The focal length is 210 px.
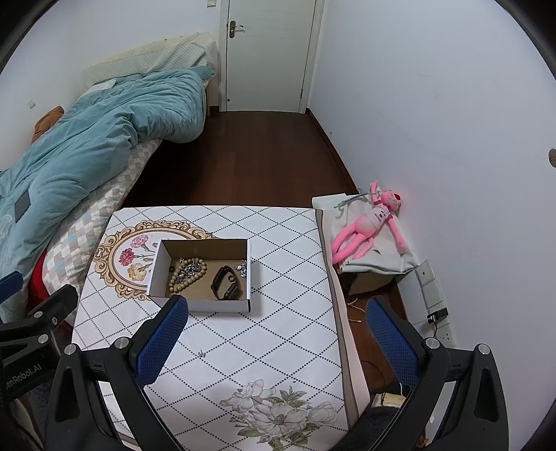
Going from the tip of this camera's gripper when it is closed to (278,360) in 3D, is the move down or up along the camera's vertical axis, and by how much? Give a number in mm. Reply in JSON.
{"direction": "down", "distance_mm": 178}

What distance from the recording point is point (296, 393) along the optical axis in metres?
0.29

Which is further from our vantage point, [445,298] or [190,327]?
[445,298]

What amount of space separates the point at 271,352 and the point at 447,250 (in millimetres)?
625

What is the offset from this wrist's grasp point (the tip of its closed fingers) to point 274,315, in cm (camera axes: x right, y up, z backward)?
(-0.5, -10.9, -24.8)

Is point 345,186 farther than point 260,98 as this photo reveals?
No

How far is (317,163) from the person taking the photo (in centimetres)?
146.1

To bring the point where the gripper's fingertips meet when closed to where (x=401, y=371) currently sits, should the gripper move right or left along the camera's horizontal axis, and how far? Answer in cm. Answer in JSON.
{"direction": "right", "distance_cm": 5.0}

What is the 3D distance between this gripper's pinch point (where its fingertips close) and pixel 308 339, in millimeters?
274

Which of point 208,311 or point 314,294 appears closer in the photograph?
point 208,311

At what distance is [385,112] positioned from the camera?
30.82 inches

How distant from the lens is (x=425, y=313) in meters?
0.63

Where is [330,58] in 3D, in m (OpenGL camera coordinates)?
(0.433, 1.406, -1.229)

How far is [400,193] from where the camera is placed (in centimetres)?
78.3

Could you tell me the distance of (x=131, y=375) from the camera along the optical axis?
4.7 cm

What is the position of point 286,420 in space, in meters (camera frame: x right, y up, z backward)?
(0.016, -0.307, -0.258)

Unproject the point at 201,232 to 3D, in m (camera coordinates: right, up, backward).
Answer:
(-0.172, 0.007, -0.472)

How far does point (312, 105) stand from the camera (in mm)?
1844

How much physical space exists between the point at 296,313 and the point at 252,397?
6.97 inches

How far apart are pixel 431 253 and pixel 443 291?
0.15 metres

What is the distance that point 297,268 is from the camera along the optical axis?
439mm

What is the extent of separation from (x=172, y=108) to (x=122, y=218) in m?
0.73

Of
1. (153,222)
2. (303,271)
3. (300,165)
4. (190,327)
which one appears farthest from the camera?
(300,165)

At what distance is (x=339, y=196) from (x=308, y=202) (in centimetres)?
31.3

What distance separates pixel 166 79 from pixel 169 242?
4.547ft

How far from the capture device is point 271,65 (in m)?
1.57

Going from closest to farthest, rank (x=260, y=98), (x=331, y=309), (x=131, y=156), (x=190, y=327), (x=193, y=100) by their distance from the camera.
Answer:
1. (x=190, y=327)
2. (x=331, y=309)
3. (x=131, y=156)
4. (x=193, y=100)
5. (x=260, y=98)
